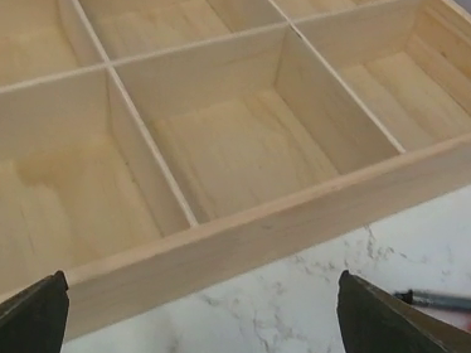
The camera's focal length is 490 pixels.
1. Give the along-axis distance from the fingertip plane to the wooden tray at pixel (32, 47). Use a full sentence.
In the gripper's forward direction, the gap from the tips to the wooden tray measures 21.8 cm.
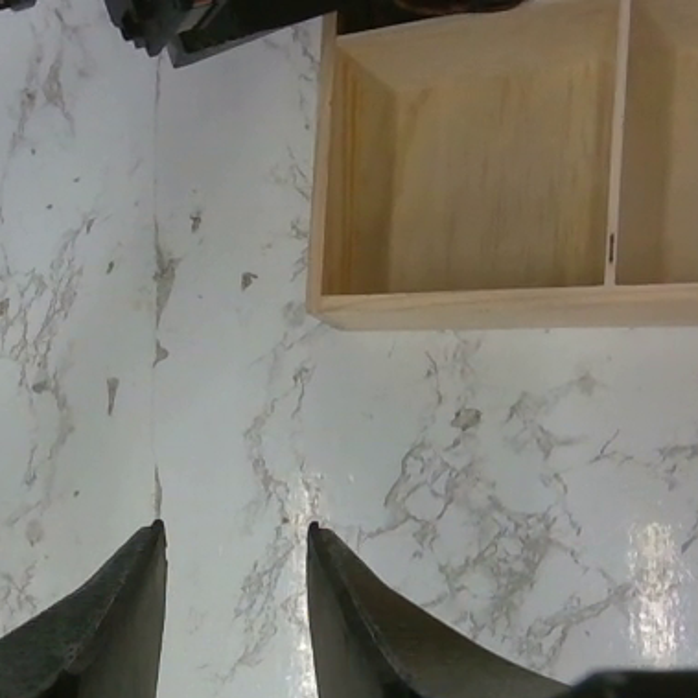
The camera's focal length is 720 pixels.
2. Give the along-axis distance from the fingertip plane to the wooden tray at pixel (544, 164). Use a full sentence.
In the gripper's forward direction, the gap from the tips to the wooden tray measures 20.4 cm.
